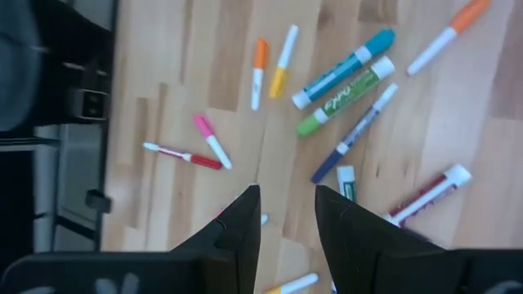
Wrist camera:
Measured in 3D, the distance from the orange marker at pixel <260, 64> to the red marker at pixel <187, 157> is 16.2 cm.
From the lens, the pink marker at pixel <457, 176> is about 25.1 cm away.
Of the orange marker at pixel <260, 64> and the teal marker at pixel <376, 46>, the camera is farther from the orange marker.
